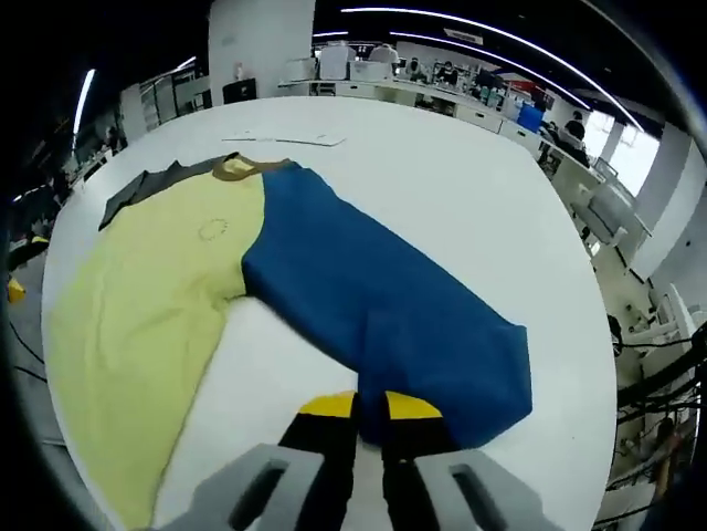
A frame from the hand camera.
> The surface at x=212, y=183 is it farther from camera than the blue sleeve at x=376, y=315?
Yes.
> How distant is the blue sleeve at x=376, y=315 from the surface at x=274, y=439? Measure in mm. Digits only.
96
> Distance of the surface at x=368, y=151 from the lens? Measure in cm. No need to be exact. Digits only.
31
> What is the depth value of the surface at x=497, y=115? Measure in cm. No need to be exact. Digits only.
135
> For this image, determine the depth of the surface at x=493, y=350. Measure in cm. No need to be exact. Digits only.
12
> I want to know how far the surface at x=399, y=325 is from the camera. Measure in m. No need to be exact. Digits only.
0.14
